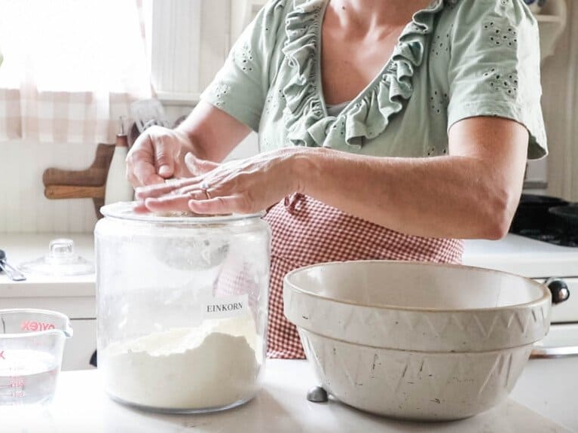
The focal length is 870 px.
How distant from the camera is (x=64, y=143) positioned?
2171 mm

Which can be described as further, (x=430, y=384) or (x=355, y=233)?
(x=355, y=233)

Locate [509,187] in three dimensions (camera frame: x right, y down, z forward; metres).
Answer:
(0.28, -0.04, 1.10)

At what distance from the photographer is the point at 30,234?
7.16 ft

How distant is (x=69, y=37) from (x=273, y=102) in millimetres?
953

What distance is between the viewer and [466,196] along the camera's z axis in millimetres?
1061

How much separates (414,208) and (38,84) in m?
1.36

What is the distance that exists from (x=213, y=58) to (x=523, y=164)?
1.26m

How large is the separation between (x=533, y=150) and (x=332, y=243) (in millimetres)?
316

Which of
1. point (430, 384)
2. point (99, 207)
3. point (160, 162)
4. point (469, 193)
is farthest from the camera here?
point (99, 207)

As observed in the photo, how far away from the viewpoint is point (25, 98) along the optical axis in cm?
210

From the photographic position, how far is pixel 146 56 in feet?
7.21

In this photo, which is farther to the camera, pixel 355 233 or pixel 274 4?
pixel 274 4

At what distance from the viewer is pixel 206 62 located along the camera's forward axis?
88.6 inches

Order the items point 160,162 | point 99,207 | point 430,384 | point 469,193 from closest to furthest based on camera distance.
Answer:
point 430,384
point 469,193
point 160,162
point 99,207

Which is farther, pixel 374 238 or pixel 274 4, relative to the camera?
pixel 274 4

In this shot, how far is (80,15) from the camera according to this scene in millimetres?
2151

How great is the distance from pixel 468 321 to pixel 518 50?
1.79 feet

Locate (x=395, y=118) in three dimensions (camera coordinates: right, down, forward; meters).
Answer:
(0.15, -0.14, 1.24)

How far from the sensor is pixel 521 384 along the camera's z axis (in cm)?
190

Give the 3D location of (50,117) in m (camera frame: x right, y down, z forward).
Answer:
(-0.58, -0.24, 2.13)

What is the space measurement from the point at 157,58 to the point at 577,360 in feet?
4.04

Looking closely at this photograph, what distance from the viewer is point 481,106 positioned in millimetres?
1119
